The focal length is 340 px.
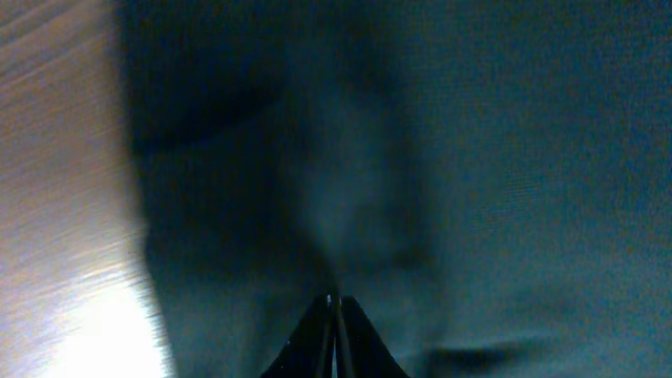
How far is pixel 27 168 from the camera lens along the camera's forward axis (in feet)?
0.366

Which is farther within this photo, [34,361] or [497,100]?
[34,361]

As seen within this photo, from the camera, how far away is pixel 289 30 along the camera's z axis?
0.090 m

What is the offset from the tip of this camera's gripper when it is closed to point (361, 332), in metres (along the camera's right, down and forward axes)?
(0.006, -0.005, -0.025)

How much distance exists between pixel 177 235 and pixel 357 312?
0.068 metres

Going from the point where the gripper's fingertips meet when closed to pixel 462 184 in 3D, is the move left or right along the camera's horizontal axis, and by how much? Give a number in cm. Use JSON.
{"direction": "right", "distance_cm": 3.8}

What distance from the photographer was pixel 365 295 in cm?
11.5

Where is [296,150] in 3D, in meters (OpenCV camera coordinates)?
(-0.011, -0.011, 0.100)

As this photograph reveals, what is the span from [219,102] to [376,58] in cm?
4.5

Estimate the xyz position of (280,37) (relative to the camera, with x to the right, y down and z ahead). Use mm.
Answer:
(-14, -40, 90)

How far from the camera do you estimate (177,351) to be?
13.2 centimetres

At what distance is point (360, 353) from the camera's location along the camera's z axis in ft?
0.201

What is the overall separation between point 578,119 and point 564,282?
0.053m

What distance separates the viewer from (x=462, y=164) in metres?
0.099

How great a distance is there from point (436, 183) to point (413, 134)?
0.016 m

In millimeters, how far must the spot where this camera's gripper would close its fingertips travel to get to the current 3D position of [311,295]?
23

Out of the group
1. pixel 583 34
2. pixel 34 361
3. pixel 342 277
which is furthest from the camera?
pixel 34 361

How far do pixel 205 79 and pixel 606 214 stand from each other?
0.405 feet

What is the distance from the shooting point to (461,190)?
0.101 meters

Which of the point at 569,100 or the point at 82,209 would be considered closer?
the point at 569,100

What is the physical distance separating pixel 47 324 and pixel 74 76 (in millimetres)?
102

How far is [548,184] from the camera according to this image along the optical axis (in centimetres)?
9.9

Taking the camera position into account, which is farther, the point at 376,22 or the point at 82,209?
the point at 82,209

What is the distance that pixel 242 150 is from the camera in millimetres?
101

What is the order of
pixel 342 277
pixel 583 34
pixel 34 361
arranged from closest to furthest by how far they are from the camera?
pixel 583 34
pixel 342 277
pixel 34 361

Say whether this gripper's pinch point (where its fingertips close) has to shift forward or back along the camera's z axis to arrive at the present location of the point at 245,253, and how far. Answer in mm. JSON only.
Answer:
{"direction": "forward", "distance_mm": 19}

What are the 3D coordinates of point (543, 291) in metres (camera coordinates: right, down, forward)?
(0.069, 0.034, 0.111)
